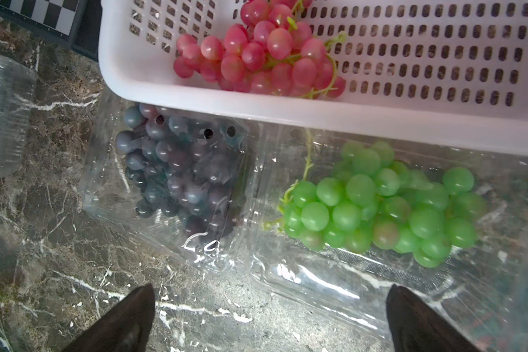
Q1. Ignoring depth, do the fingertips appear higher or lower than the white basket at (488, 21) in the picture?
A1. Lower

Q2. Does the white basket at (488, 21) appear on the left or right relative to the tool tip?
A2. Right

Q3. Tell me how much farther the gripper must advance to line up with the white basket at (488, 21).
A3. 149 millimetres

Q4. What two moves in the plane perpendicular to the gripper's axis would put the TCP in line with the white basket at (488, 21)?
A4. 169 millimetres right, then 98 millimetres up

